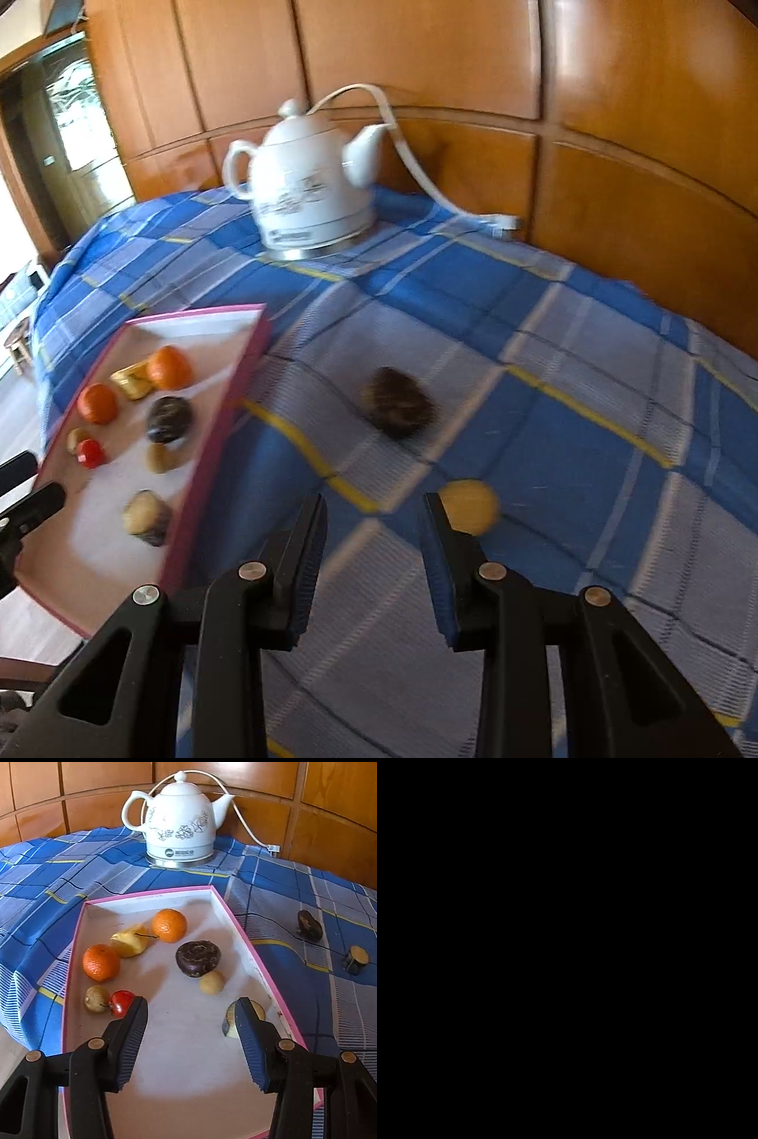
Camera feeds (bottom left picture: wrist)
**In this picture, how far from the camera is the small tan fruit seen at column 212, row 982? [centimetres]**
Looking through the camera, the small tan fruit seen at column 212, row 982 is about 20.0cm away.

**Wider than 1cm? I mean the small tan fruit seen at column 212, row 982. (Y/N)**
Y

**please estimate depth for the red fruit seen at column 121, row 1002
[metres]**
The red fruit seen at column 121, row 1002 appears at a camera distance of 0.178m.

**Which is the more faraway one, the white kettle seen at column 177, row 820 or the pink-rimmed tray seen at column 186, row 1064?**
In terms of distance to the camera, between the white kettle seen at column 177, row 820 and the pink-rimmed tray seen at column 186, row 1064 the larger belongs to the white kettle.

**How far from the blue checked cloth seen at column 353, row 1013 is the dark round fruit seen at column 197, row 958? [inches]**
The blue checked cloth seen at column 353, row 1013 lies at a distance from the dark round fruit seen at column 197, row 958 of about 7.8in.

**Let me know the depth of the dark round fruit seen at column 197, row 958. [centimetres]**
In this image, the depth of the dark round fruit seen at column 197, row 958 is roughly 21.4cm.

